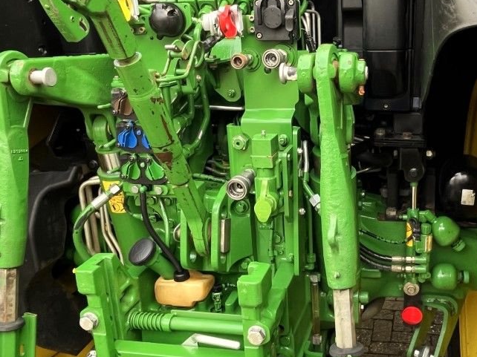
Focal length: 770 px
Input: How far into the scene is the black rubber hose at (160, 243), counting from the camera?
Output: approx. 1.73 m
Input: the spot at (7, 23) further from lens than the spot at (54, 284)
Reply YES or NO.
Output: NO
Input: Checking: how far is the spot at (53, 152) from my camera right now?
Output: approx. 1.89 m
